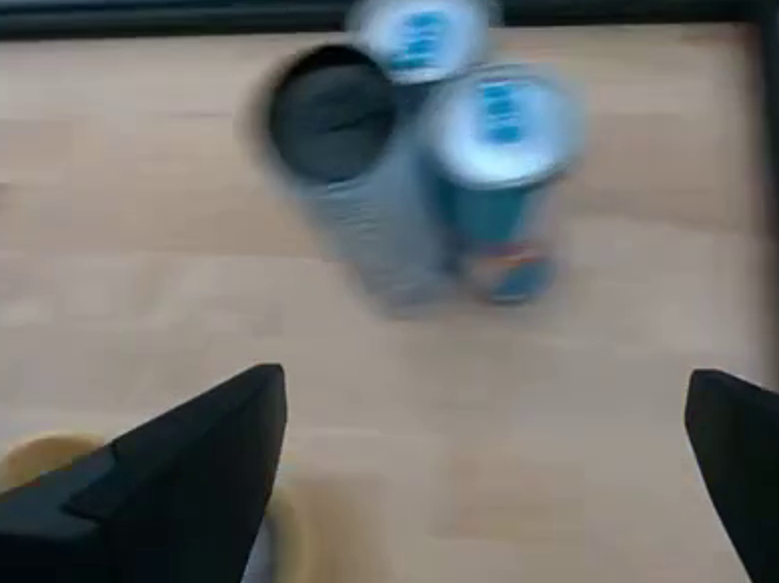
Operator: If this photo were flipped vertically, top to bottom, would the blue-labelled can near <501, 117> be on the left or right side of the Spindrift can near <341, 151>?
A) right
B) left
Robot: A
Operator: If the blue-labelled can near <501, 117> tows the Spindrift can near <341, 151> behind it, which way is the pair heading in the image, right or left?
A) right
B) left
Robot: A
